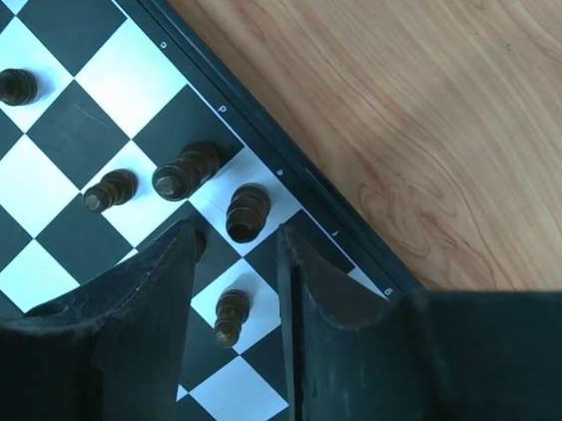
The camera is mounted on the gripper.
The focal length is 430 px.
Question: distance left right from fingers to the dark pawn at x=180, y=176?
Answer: Left: 1.8 centimetres.

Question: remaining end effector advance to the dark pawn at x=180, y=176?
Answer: 1.0 centimetres.

